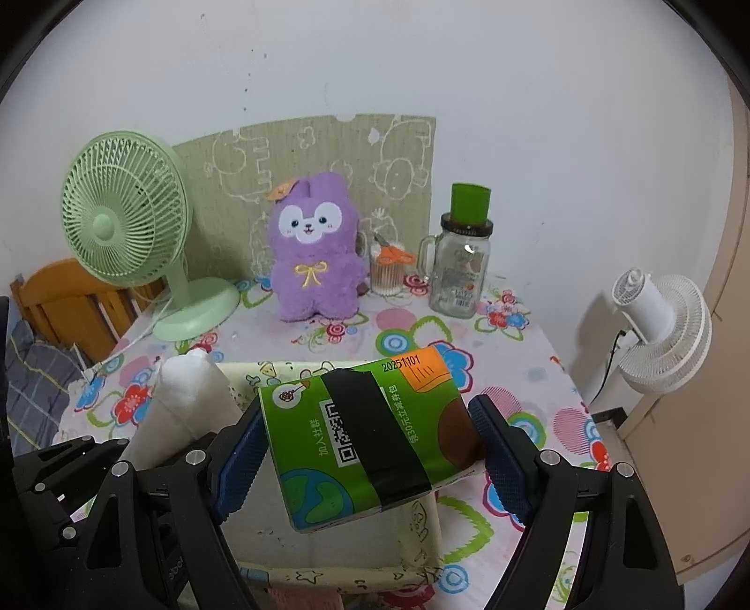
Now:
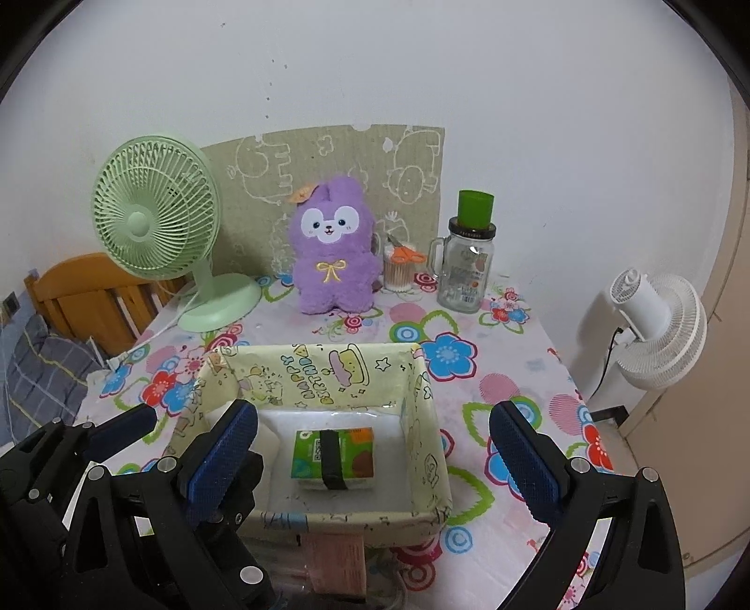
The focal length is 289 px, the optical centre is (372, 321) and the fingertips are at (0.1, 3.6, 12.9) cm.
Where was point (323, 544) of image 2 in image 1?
[294, 600]
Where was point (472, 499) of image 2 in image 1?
[468, 533]
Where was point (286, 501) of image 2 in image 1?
[257, 537]
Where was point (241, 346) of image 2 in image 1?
[210, 361]
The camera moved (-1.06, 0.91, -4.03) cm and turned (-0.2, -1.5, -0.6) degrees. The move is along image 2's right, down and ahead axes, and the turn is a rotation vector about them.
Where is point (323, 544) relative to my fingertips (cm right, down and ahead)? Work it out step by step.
Same point in image 1: (294, 600)
Lens distortion: too large to triangulate
Estimated depth ≈ 13.7 cm
Right of the camera ≈ -3.0 cm
Down from the camera ≈ 13.7 cm
Offset = (right, down, depth) - fingertips = (-3.0, 13.7, 13.7) - (0.1, 3.6, 12.9) = (-3.1, 10.1, 0.8) cm
Between the fingers? no
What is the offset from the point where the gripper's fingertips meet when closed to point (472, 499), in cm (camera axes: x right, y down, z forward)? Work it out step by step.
Same point in image 1: (468, 533)
Lens distortion: too large to triangulate
Estimated depth ≈ 21.8 cm
Right of the camera ≈ 9.1 cm
Down from the camera ≈ 16.4 cm
Offset = (right, down, depth) - fingertips = (9.1, 16.4, 21.8) - (0.1, 3.6, 12.9) = (9.0, 12.8, 8.9) cm
Between the fingers? no
